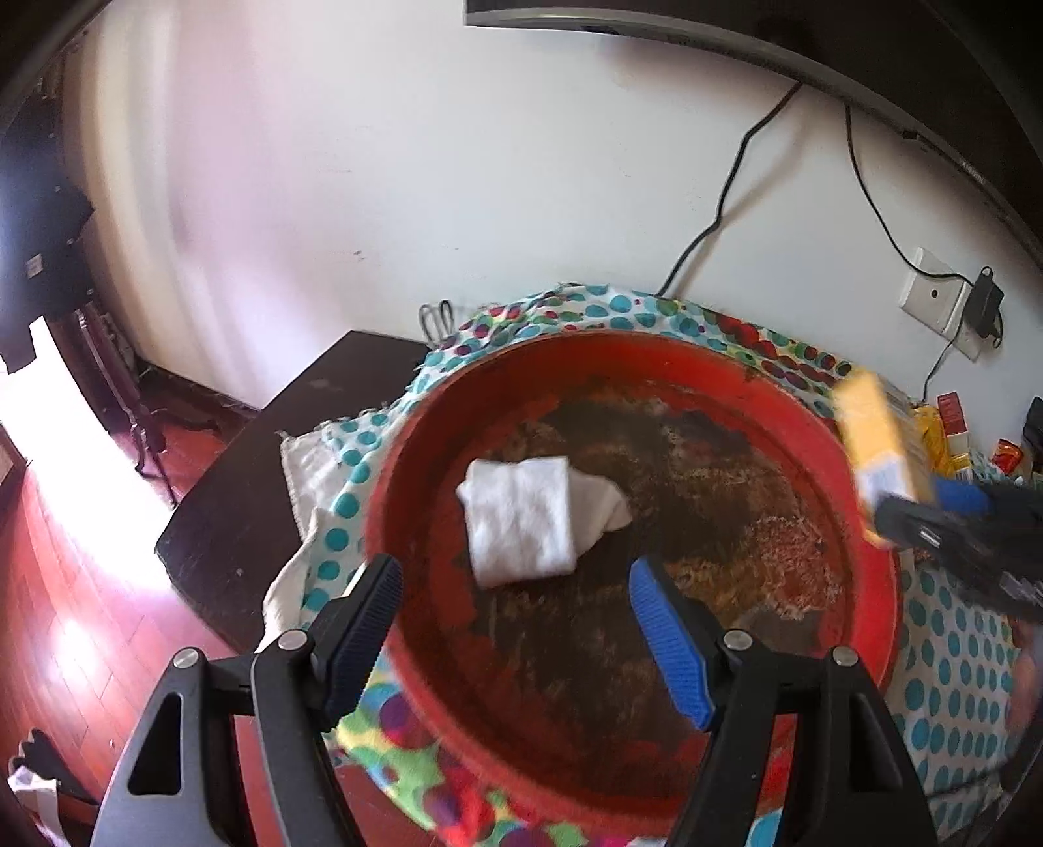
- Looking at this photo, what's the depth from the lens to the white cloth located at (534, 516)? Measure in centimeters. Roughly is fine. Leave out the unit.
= 18
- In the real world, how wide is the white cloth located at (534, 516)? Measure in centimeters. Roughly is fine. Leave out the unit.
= 8
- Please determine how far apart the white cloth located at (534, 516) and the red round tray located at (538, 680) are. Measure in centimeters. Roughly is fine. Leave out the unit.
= 8
